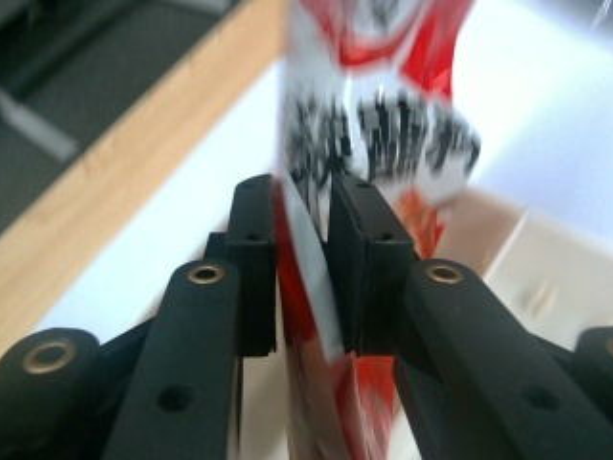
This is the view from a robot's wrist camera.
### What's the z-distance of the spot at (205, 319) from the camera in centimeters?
From the look of it, the spot at (205, 319) is 6 cm from the camera.

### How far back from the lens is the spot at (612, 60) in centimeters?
Measured from the camera, the spot at (612, 60) is 27 cm away.

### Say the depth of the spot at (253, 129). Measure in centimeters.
The distance from the camera to the spot at (253, 129) is 28 cm.

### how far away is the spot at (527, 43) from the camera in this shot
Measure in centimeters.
The spot at (527, 43) has a depth from the camera of 28 cm.

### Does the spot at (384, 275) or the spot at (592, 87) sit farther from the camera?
In terms of distance to the camera, between the spot at (384, 275) and the spot at (592, 87) the larger belongs to the spot at (592, 87).

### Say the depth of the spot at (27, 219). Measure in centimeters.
From the look of it, the spot at (27, 219) is 28 cm from the camera.

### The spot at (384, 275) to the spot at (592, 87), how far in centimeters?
The actual distance between the spot at (384, 275) and the spot at (592, 87) is close to 25 cm.

